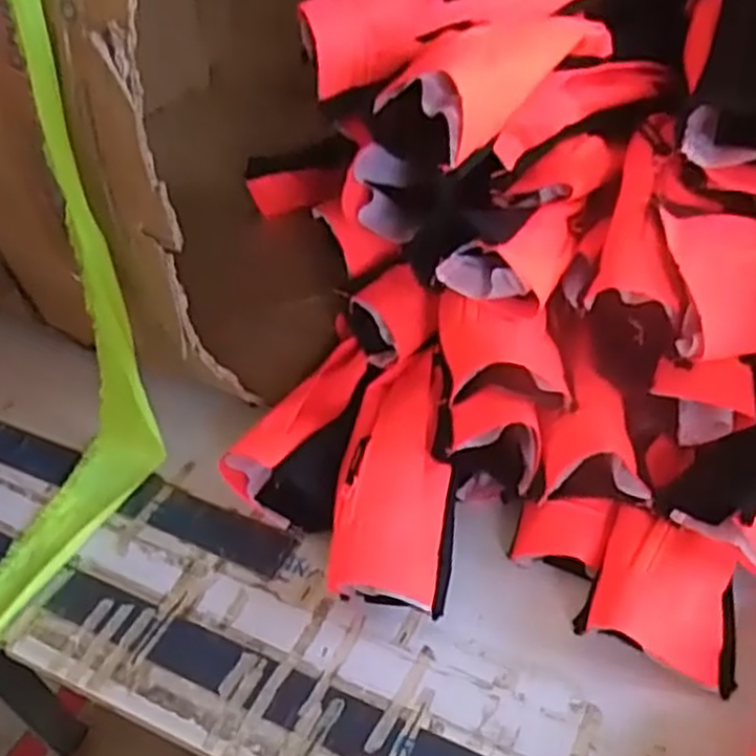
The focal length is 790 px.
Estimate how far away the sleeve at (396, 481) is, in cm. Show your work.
Edge pixels: (422, 349), (391, 599)
True size: about 18.5 cm
Apparent size = sqrt((422 - 391)^2 + (599 - 349)^2) = 252 px
Distance = focal length * true size / apparent size = 790 * 18.5 / 252 = 58.0 cm
